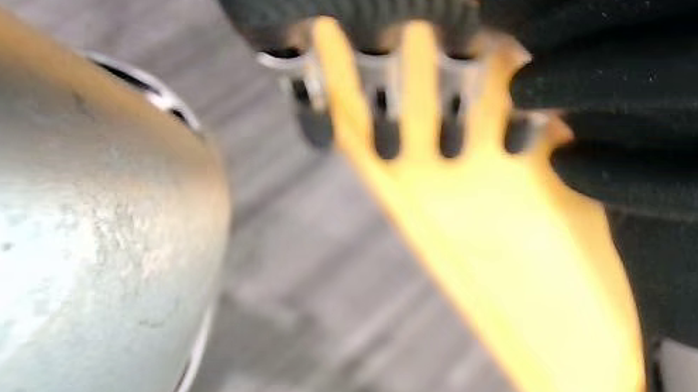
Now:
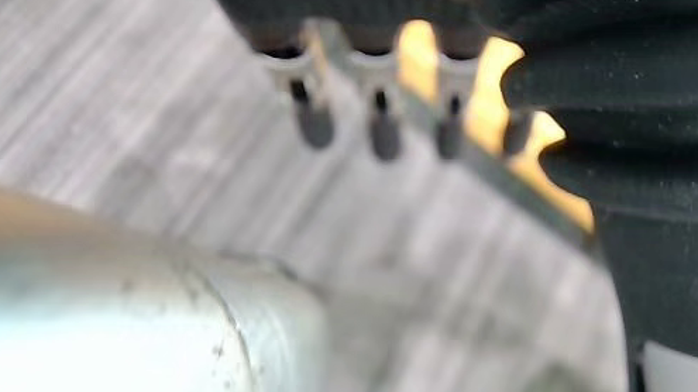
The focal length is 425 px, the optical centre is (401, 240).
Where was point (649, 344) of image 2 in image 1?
on the gripper
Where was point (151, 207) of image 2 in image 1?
hidden
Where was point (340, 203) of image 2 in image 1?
[261, 234]
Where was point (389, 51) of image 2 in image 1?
on the gripper
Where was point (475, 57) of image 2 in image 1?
on the gripper
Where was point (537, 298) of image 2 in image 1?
[429, 374]
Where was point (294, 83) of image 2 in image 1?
on the gripper
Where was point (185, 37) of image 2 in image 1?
[148, 15]
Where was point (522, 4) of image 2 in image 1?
on the gripper
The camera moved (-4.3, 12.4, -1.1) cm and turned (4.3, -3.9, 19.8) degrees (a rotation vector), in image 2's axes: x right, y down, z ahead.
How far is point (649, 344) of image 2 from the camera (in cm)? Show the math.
Match in image 1: it moves with the camera, so can't triangulate
Depth: about 8.4 cm
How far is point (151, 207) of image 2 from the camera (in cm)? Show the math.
Match in image 1: hidden, so can't triangulate
Depth: about 44.6 cm
